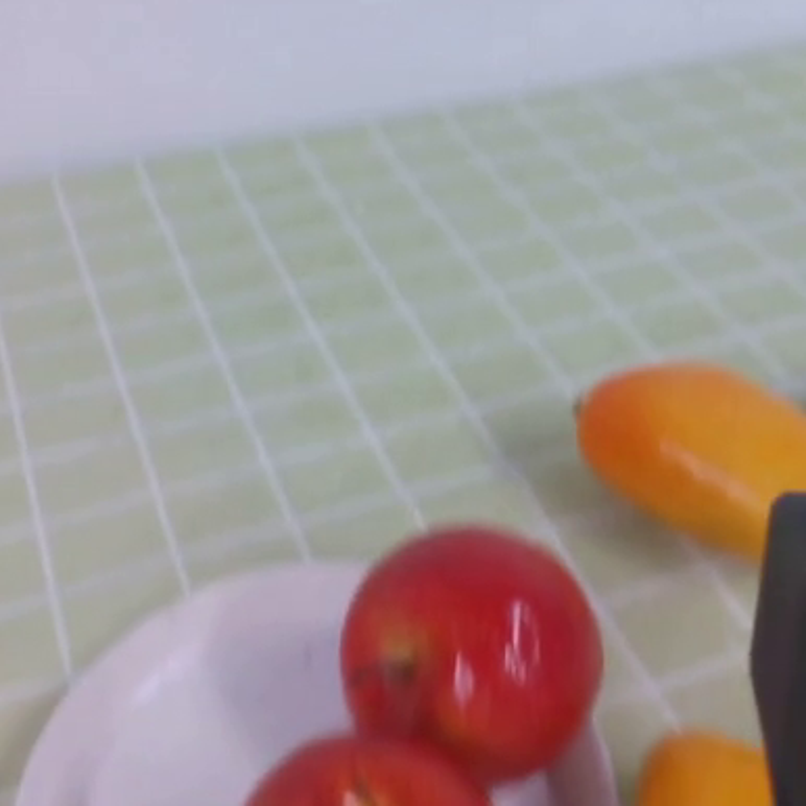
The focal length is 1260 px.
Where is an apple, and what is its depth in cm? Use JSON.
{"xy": [468, 629], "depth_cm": 37.0}
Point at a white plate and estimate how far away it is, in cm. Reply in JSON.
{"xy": [222, 681], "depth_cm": 44.3}
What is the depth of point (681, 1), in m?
0.796
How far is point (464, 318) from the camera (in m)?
0.607
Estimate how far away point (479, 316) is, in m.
0.609
